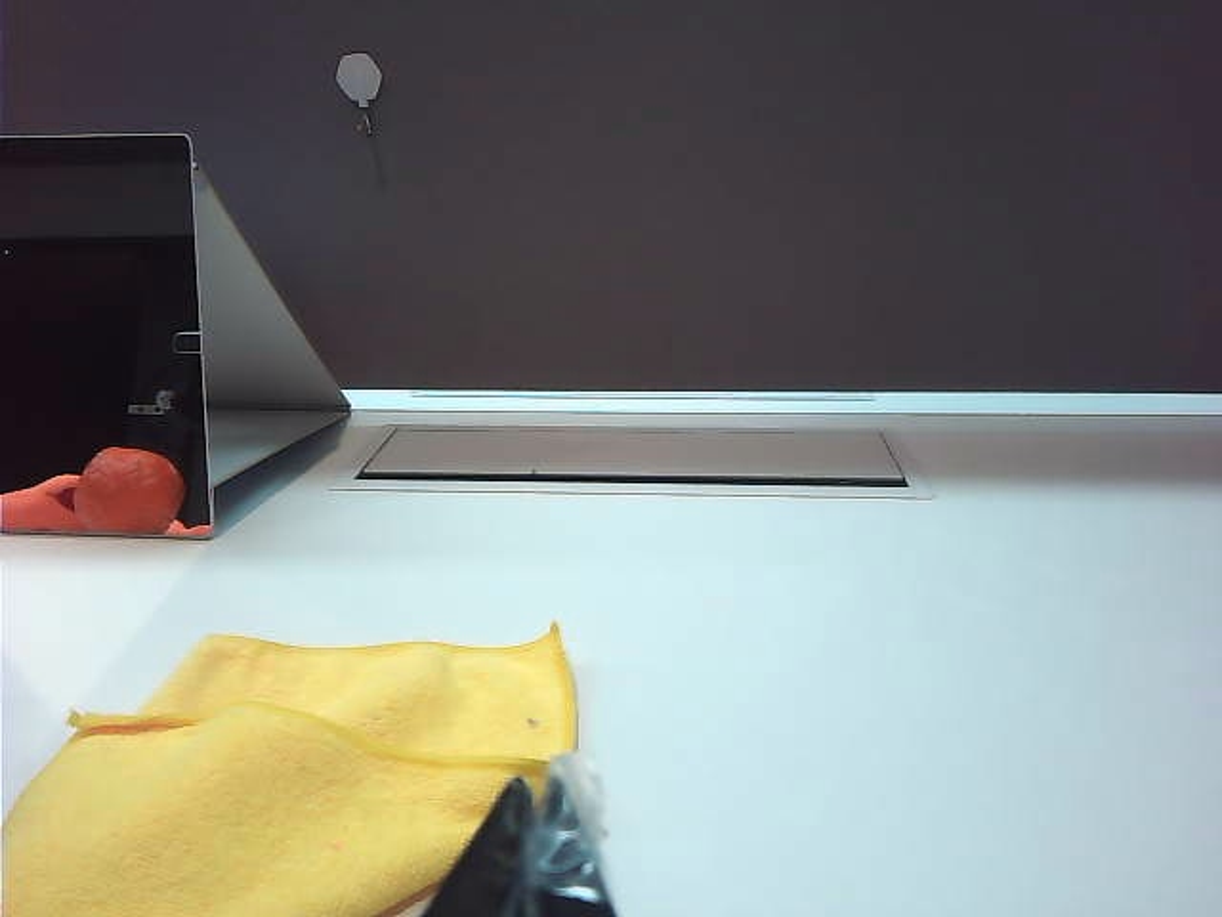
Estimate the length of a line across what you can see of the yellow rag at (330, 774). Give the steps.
Actual size ≈ 18.5 cm
Edge pixels: (29, 783), (544, 768)
Size in the image = √((544 − 29)² + (783 − 768)²) = 515 px
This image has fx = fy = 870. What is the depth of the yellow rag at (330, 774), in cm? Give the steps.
Depth = focal length × actual size ÷ size in the image = 870 × 18.5 ÷ 515 = 31.3 cm
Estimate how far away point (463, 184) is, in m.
0.634
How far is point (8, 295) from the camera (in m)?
0.510
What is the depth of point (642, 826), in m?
0.312
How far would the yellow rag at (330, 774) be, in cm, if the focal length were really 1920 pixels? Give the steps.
Depth = focal length × actual size ÷ size in the image = 1920 × 18.5 ÷ 515 = 69.0 cm
